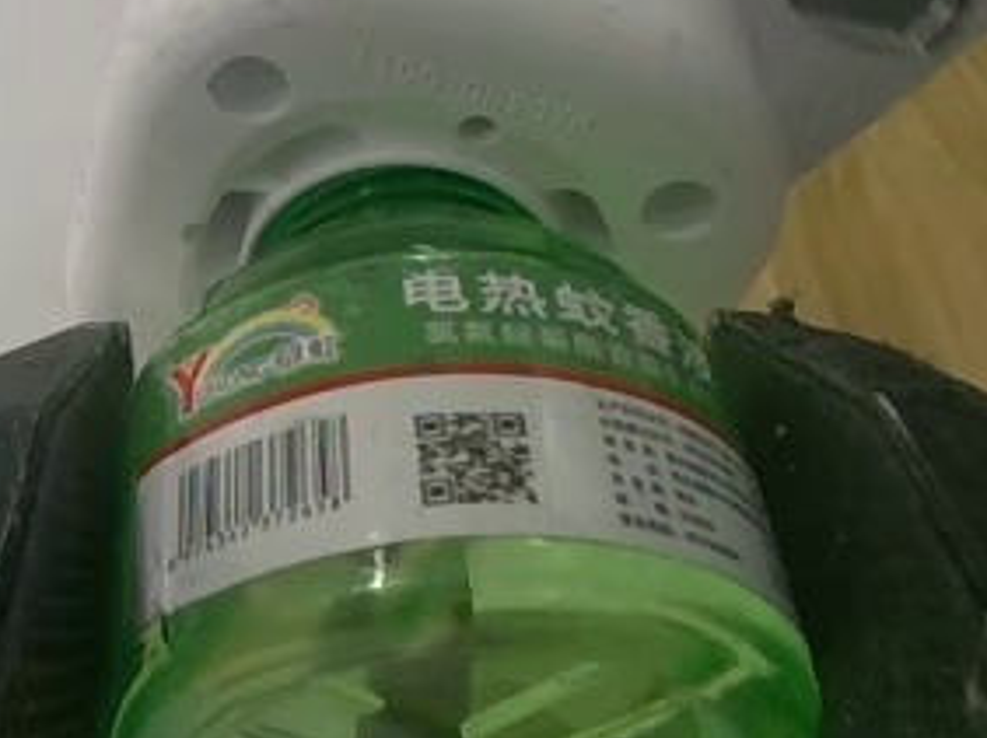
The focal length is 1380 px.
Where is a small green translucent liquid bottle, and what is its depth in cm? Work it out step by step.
Location: (470, 652)
Edges: (131, 520), (771, 561)
Apparent span = √((771 - 131)² + (561 - 520)²) = 641 px
True span ≈ 3.6 cm
Depth = focal length · true span / apparent span = 1380 · 3.6 / 641 = 7.8 cm
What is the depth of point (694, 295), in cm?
11.4
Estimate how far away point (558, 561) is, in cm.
6.9
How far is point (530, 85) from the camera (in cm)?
10.0
